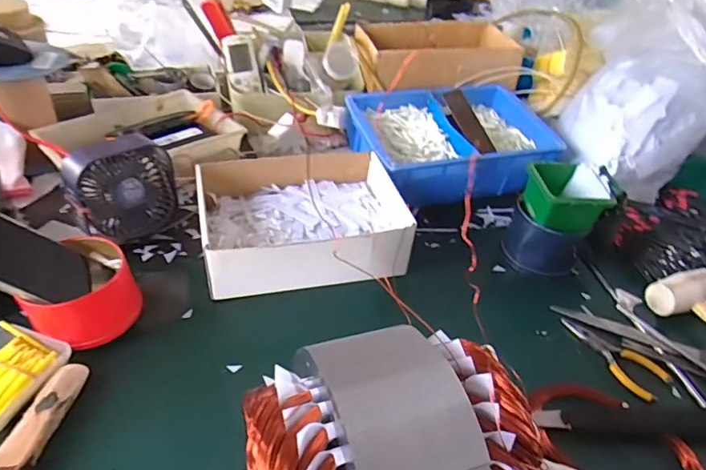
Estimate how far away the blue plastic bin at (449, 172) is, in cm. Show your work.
Edge pixels: (350, 147), (557, 133)
Real span: about 33.3 cm
Span in pixels = sqrt((557 - 350)^2 + (147 - 133)^2) = 207 px
Focal length: about 490 px
Distance from the camera = focal length * real span / span in pixels = 490 * 33.3 / 207 = 78.8 cm
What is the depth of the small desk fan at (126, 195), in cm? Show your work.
Edge pixels: (66, 193), (172, 162)
Real span: about 13.4 cm
Span in pixels = sqrt((172 - 66)^2 + (193 - 162)^2) = 110 px
Distance from the camera = focal length * real span / span in pixels = 490 * 13.4 / 110 = 59.7 cm
